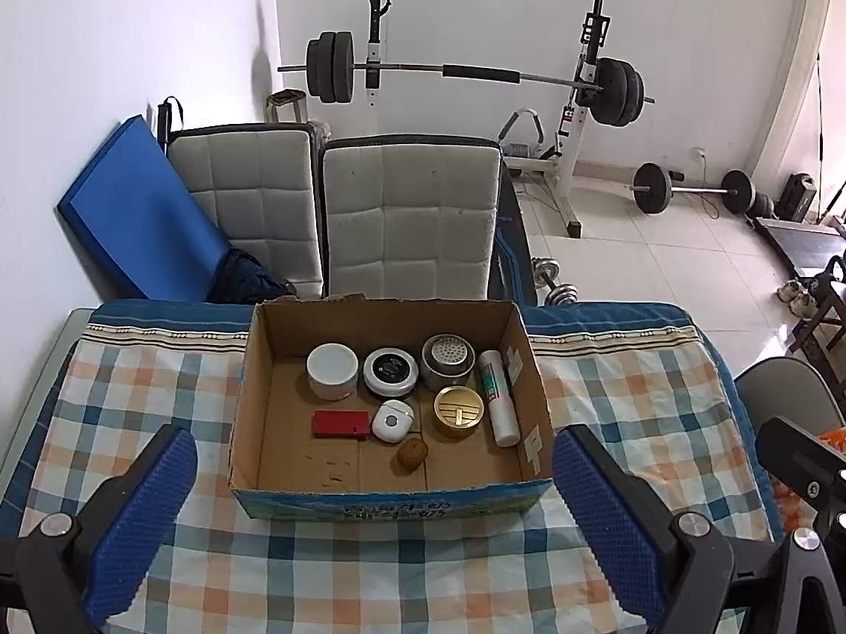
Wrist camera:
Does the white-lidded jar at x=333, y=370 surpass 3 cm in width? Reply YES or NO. YES
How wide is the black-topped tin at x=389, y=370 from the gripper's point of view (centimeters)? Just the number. 7.4
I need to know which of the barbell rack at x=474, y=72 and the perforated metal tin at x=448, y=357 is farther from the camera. barbell rack
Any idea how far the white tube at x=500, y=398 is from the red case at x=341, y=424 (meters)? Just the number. 0.206
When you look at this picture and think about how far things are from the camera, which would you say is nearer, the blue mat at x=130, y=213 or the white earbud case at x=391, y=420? white earbud case
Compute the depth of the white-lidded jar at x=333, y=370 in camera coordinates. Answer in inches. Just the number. 22.8
